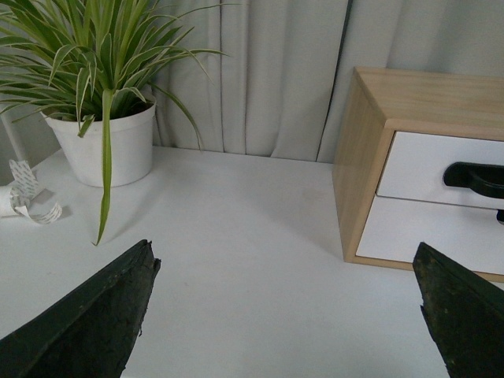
What side-to-side motion aligns the claw with the black handle @ column 483, row 179, in centimeters? Use a full sentence.
The TCP must translate sideways to align with the black handle @ column 483, row 179, by 22.9 cm to the right.
What side-to-side motion aligns the claw with the drawer @ column 419, row 161, in centimeters? Use a full sentence.
The TCP must translate sideways to align with the drawer @ column 419, row 161, by 17.2 cm to the right.
How far should I advance the hand so its fingertips are level with the drawer @ column 419, row 161, in centimeters? Use a full sentence.
Projected onto the approach axis, the distance from the fingertips to the drawer @ column 419, row 161 comes to 23.2 cm.
